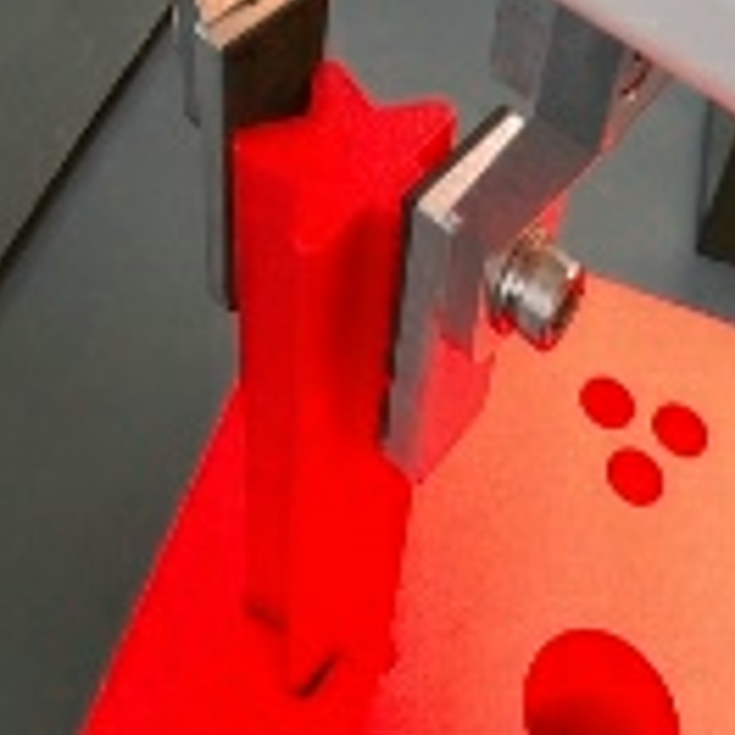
**Given pixel x=576, y=348 and pixel x=348, y=604, return the one closer to the camera.
A) pixel x=576, y=348
B) pixel x=348, y=604**
B) pixel x=348, y=604

**Looking at this photo, what's the depth of pixel x=637, y=409?
A) 19.9 in
B) 4.9 in
C) 9.9 in**
C) 9.9 in

**How far away from the viewer does pixel x=41, y=721 sit?
A) 19.7 in
B) 9.3 in
C) 4.4 in
D) 2.1 in**
B) 9.3 in

**Tell me the distance from the viewpoint to pixel x=13, y=375.
A) 12.0 in
B) 20.1 in**
A) 12.0 in

**Report the point-to-point distance between pixel x=576, y=348 and pixel x=348, y=604.
A) 4.4 in
B) 2.8 in**
A) 4.4 in

**depth of pixel x=231, y=364
A) 12.4 in
B) 7.1 in
C) 4.1 in
D) 21.7 in**
A) 12.4 in

**the depth at pixel x=732, y=197?
A) 25.4 in
B) 7.5 in
C) 46.6 in
D) 13.8 in**
D) 13.8 in

